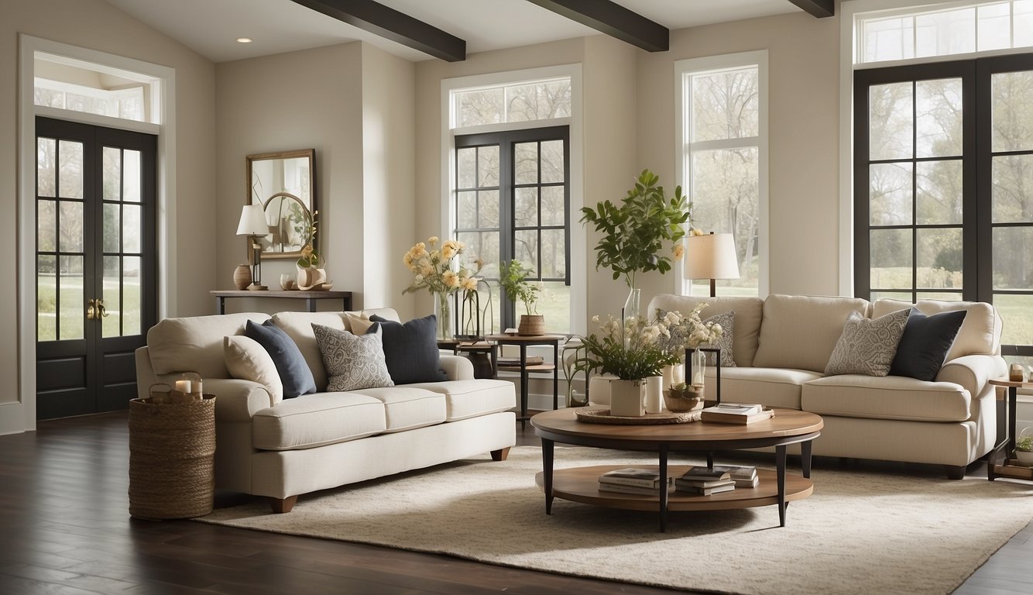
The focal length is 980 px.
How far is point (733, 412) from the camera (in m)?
4.258
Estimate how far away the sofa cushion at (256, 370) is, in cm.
450.0
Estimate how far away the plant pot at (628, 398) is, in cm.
433.6
